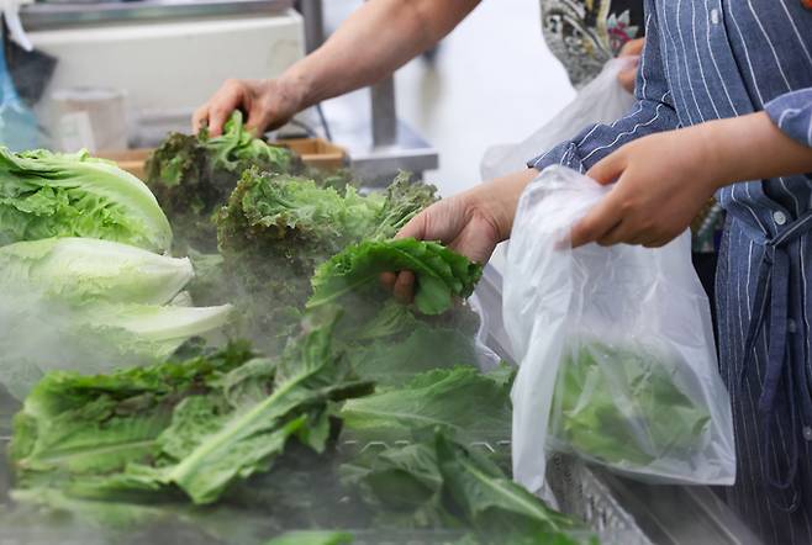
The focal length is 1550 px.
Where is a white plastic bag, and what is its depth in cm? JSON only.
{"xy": [610, 349], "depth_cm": 152.2}
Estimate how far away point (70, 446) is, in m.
1.43
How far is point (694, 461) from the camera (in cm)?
149.5
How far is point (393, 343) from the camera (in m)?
1.68
